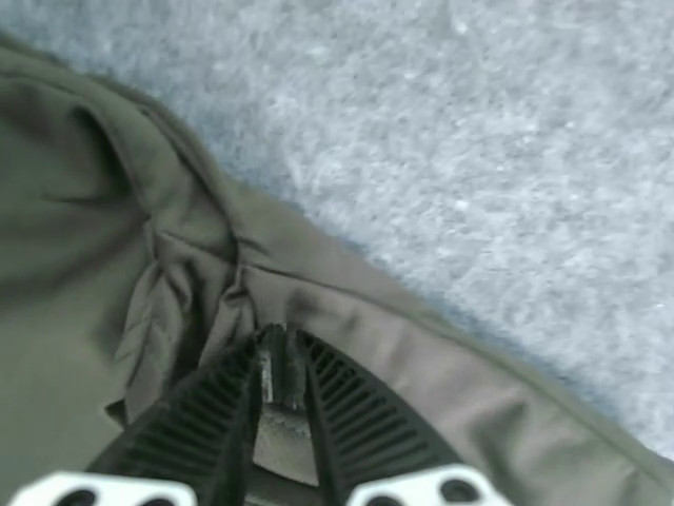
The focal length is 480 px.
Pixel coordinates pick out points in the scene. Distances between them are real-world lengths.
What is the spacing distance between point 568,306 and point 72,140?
0.490ft

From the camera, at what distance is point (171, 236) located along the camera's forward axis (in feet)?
0.419

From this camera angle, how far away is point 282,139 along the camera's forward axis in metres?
0.136

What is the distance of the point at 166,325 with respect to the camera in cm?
12.8

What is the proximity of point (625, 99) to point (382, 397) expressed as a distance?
0.110m

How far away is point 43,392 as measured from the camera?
0.440ft

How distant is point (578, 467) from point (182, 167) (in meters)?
0.140

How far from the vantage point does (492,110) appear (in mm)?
136

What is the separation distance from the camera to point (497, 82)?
13.4 cm

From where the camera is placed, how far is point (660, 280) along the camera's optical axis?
0.147 metres

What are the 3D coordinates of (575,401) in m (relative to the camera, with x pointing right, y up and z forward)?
(0.071, -0.044, 0.138)

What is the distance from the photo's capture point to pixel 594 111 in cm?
13.6

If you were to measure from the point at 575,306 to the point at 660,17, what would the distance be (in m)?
0.085

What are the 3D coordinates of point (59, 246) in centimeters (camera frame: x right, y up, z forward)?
(-7.3, 0.0, 13.1)

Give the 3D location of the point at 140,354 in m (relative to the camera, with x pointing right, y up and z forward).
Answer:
(-0.051, -0.029, 0.130)

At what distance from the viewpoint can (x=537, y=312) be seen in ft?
0.485

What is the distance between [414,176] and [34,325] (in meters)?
0.114

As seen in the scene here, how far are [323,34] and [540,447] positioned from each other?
13.2 cm
